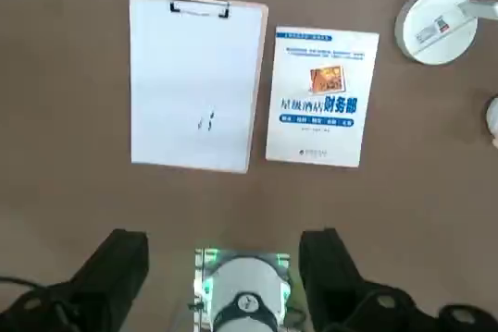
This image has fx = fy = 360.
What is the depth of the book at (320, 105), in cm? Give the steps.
True size ≈ 24.1 cm
Edges: (316, 163), (327, 29)
Size in the image = √((327 − 316)² + (163 − 29)²) = 134 px
Depth = focal length × true size ÷ size in the image = 360 × 24.1 ÷ 134 = 64.7 cm
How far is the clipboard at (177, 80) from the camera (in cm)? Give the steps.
True size ≈ 22.4 cm
Edges: (130, 75), (257, 90)
Size in the image = √((257 − 130)² + (90 − 75)²) = 128 px
Depth = focal length × true size ÷ size in the image = 360 × 22.4 ÷ 128 = 63.0 cm
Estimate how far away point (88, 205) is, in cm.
71.8
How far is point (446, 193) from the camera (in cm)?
69.7
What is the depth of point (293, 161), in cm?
66.8
